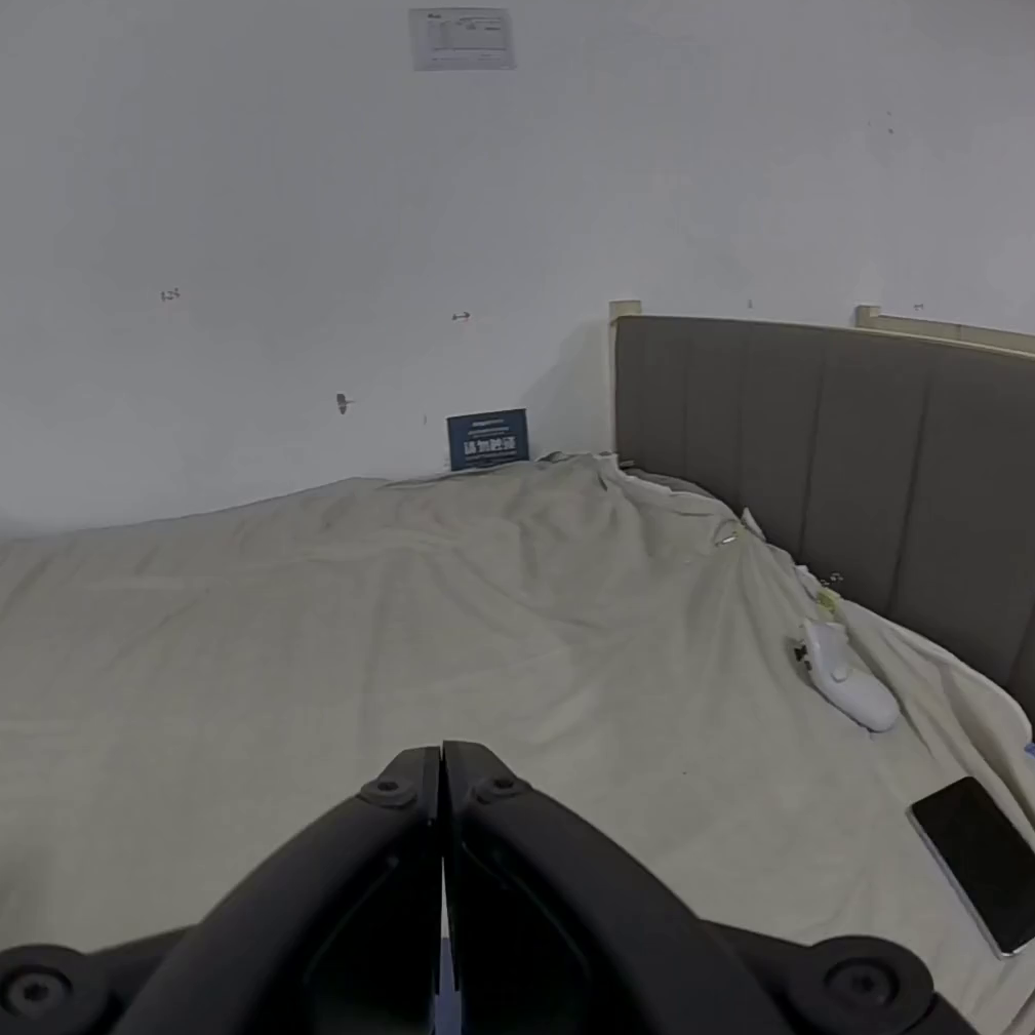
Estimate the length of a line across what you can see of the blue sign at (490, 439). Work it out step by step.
Actual size ≈ 17.6 cm
Endpoints: (449, 444), (527, 435)
Size in the image = √((527 - 449)² + (444 - 435)²) = 79 px
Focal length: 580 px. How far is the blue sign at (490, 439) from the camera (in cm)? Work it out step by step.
Distance from the camera = focal length × actual size / size in the image = 580 × 17.6 / 79 = 129.2 cm
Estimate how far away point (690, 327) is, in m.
0.845
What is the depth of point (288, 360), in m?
1.160
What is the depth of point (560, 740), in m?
0.448
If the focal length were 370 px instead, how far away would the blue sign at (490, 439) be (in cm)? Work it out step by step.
Distance from the camera = focal length × actual size / size in the image = 370 × 17.6 / 79 = 82.4 cm
